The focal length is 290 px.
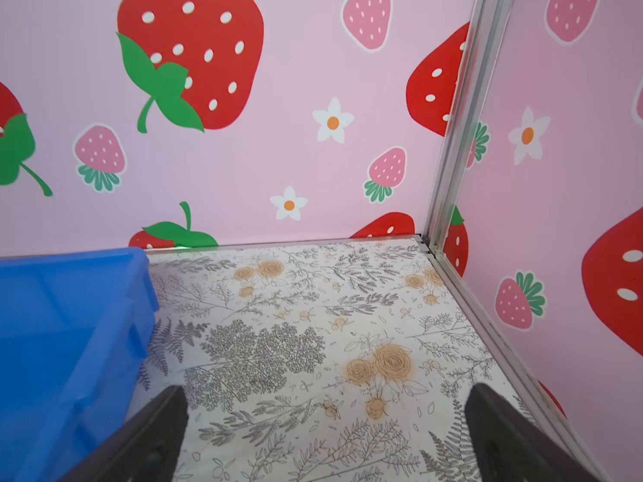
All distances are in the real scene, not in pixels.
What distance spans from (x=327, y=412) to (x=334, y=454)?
0.034 meters

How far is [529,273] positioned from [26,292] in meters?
0.578

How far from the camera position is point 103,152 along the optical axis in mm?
434

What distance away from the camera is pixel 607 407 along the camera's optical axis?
0.274 m

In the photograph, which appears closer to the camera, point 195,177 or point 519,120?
point 519,120

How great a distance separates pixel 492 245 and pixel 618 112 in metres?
0.208

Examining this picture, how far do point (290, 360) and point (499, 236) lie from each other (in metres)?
0.324

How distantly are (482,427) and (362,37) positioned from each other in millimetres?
442

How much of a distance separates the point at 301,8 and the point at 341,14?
0.054 m

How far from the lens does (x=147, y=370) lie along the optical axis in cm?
31.8

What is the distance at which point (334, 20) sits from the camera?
0.382 metres

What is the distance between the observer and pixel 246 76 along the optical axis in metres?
0.404

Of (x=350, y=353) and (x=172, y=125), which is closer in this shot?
(x=350, y=353)

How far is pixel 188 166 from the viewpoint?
0.457 m

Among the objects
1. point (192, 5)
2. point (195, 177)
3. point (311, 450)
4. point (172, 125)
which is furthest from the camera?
point (195, 177)

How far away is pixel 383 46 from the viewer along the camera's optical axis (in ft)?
1.328

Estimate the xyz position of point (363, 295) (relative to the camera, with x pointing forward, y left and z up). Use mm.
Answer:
(412, -60, -73)

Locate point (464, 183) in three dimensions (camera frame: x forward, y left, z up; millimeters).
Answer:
(482, -240, 91)

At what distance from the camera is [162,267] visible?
45.3cm

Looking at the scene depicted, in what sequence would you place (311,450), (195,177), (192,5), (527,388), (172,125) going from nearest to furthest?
(311,450) → (527,388) → (192,5) → (172,125) → (195,177)

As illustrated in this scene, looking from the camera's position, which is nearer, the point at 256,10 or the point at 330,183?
the point at 256,10

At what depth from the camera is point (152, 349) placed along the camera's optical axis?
1.113ft

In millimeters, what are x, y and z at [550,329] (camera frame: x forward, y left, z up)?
(331, -264, -96)
